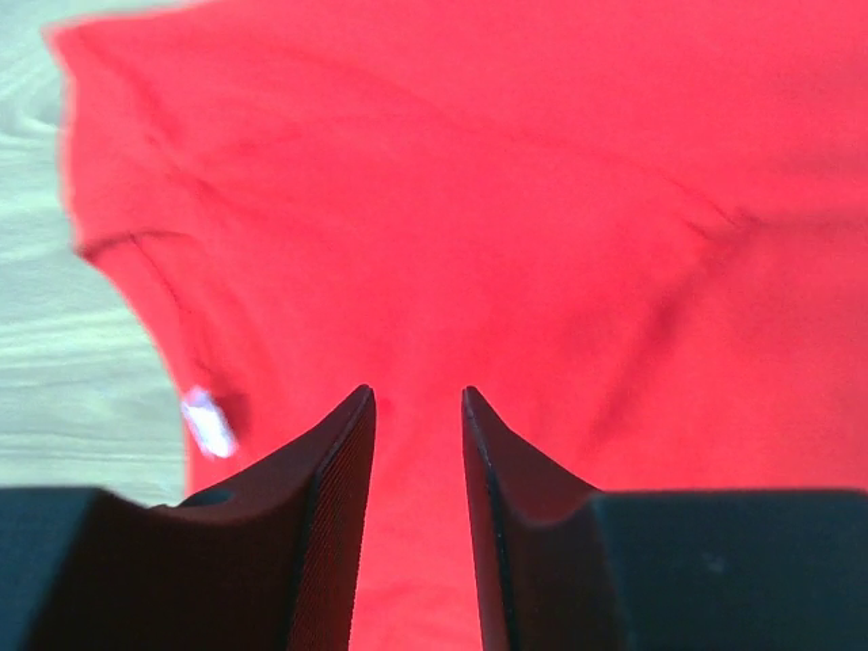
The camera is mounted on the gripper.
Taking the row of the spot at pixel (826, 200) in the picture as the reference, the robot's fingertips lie below it.
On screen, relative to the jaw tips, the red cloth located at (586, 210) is higher.
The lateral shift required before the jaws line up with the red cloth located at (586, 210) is 0.054 m to the right.
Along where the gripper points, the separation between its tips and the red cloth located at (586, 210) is 0.058 m.
